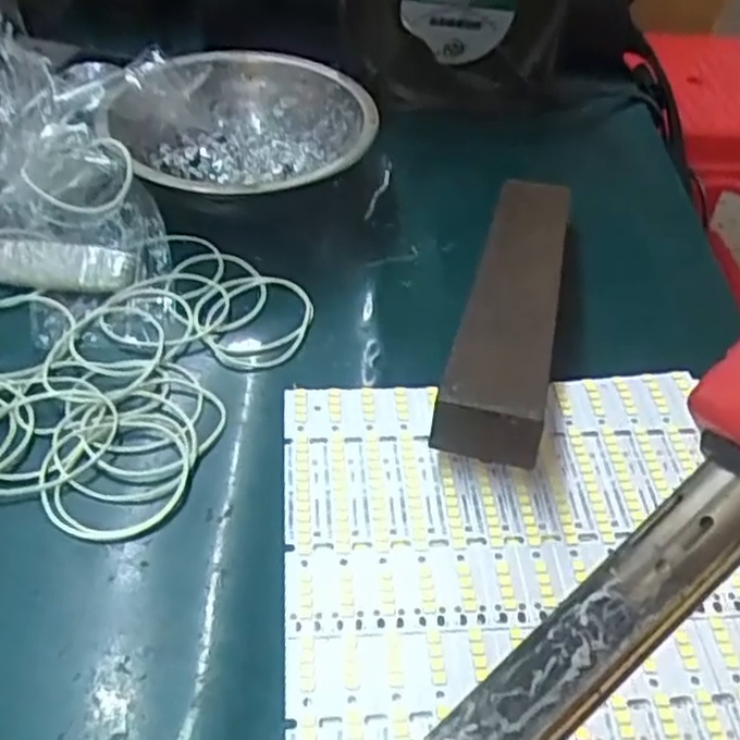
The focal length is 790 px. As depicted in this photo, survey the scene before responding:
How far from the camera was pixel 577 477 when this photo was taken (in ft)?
0.805

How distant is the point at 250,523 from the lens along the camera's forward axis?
0.854ft

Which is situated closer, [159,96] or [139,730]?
[139,730]

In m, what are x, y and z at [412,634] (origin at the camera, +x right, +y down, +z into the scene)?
(0.011, 0.069, 0.208)

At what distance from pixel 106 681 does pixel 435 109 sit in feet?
1.126

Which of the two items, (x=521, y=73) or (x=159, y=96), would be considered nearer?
(x=159, y=96)

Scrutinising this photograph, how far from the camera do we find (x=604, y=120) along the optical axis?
46.7cm

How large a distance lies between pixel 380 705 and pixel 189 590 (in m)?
0.078

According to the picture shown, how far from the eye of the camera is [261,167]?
1.254 feet

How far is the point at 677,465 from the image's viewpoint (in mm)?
250

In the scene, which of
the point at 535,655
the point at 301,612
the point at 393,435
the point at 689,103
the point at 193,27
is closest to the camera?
the point at 535,655

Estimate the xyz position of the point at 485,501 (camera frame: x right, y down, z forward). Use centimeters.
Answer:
(3.5, 3.9, 23.7)

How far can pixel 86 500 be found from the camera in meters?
0.267

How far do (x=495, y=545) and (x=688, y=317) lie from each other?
0.235 meters

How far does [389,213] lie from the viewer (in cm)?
38.9

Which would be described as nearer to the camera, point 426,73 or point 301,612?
point 301,612

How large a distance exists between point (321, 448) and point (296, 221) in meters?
0.150

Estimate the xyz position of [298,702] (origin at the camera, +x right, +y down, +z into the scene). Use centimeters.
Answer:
(-1.7, 8.1, 19.4)

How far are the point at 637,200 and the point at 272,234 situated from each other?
0.197 metres

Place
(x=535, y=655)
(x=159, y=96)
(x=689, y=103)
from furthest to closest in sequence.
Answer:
1. (x=689, y=103)
2. (x=159, y=96)
3. (x=535, y=655)

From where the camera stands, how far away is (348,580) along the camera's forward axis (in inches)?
8.54

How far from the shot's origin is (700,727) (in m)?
0.195

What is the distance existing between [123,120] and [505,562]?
0.913ft
